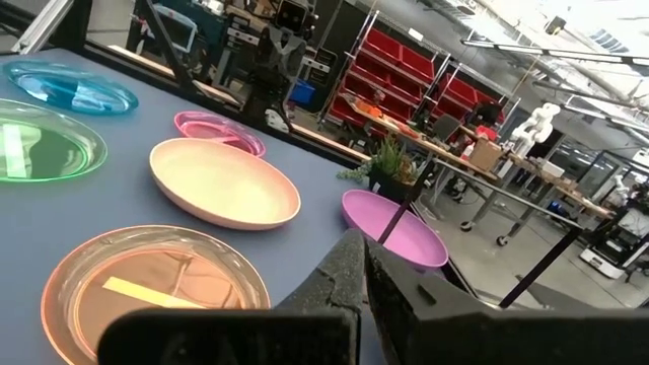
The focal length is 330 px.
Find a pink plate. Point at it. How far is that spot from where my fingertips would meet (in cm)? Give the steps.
Where the fingertips would meet: pixel (358, 241), depth ≈ 10.9 cm
Pink plate: pixel (199, 125), depth ≈ 57.6 cm
Ahead = object depth − fingertip depth = 57.6 − 10.9 = 46.7 cm
Right of the fingertips ≈ -23.3 cm
Down from the fingertips ≈ -12.3 cm
Straight-line distance = √(ahead² + right² + down²) = √(46.7² + (-23.3)² + (-12.3)²) = 53.6 cm
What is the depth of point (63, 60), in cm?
56.0
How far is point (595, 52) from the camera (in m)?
3.89
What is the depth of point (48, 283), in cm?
22.1
